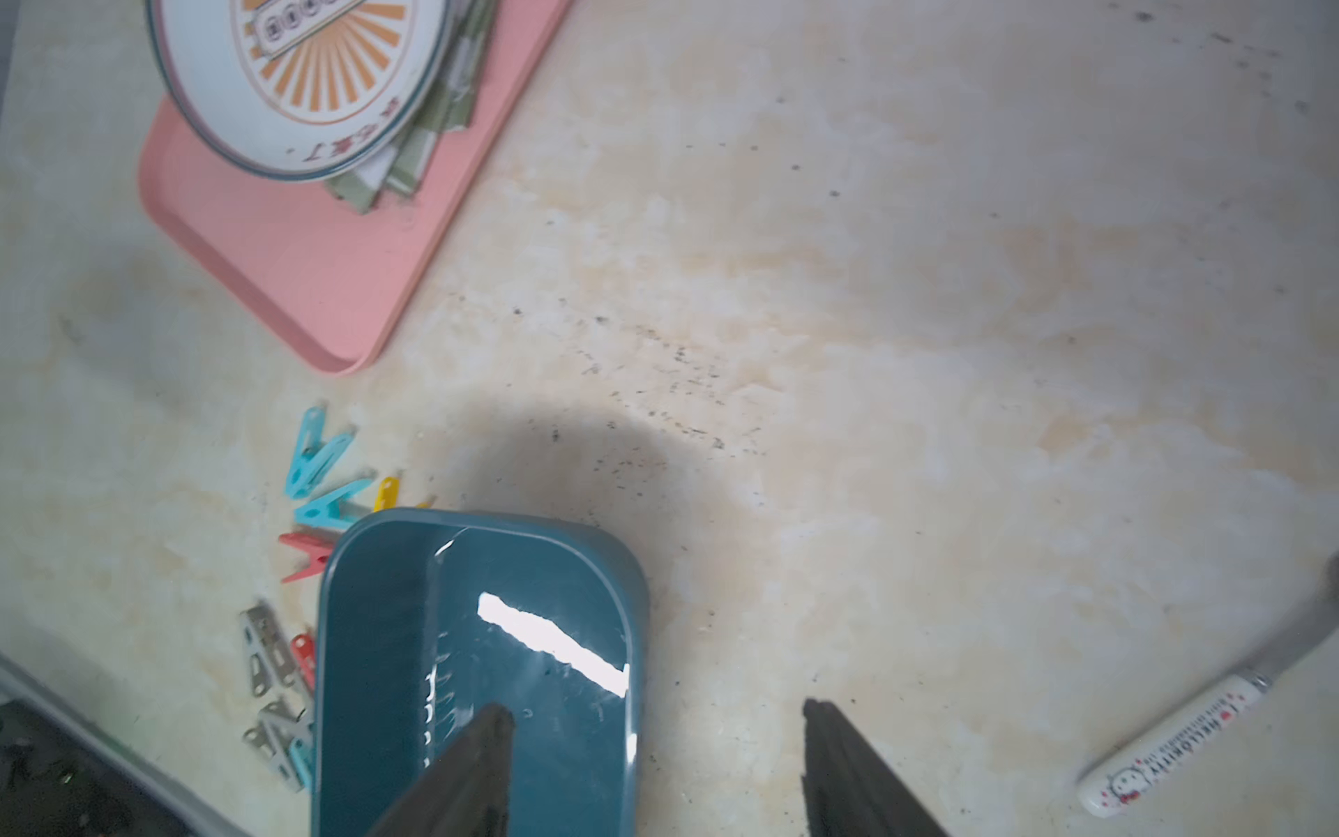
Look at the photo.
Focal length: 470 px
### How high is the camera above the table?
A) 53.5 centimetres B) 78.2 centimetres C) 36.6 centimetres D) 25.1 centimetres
D) 25.1 centimetres

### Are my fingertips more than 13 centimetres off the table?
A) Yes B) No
A) Yes

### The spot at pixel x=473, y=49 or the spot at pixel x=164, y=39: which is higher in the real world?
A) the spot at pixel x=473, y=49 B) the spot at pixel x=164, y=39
B) the spot at pixel x=164, y=39

